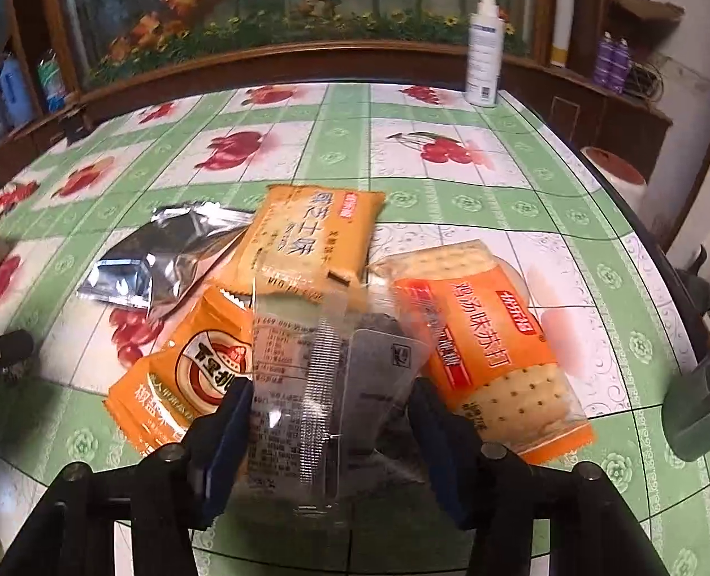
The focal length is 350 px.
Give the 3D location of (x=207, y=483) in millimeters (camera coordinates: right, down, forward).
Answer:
(-33, 44, 65)

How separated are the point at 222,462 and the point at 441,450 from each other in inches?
2.18

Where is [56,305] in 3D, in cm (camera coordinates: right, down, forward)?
(-20.5, 1.1, 17.5)

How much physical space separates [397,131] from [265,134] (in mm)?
137

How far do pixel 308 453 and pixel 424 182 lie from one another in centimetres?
22.1

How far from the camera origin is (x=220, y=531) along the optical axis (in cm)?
10.1

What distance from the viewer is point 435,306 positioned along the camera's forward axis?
0.492ft

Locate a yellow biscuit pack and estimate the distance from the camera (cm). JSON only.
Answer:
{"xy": [309, 239], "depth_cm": 18.5}

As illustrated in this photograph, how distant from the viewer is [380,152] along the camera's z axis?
0.969 feet

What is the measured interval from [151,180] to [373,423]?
30.5cm

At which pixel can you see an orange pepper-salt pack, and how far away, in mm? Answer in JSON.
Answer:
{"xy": [184, 375], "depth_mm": 128}

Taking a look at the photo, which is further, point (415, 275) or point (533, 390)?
point (415, 275)

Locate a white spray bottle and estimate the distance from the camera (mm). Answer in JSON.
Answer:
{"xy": [483, 53], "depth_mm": 358}

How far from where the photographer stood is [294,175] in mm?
271

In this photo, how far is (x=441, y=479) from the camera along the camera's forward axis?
0.076m

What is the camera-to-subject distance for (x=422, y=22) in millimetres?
923

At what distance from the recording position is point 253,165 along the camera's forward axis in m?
0.287

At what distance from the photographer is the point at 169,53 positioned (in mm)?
915

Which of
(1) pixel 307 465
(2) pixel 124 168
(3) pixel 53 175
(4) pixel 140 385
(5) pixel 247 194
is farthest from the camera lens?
(3) pixel 53 175

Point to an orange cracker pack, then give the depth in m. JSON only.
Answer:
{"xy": [485, 341], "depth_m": 0.137}

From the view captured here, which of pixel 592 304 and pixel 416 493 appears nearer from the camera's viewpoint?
pixel 416 493

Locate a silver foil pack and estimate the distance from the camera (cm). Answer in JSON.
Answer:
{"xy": [163, 258], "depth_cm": 17.0}

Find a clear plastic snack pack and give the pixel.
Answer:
(321, 375)
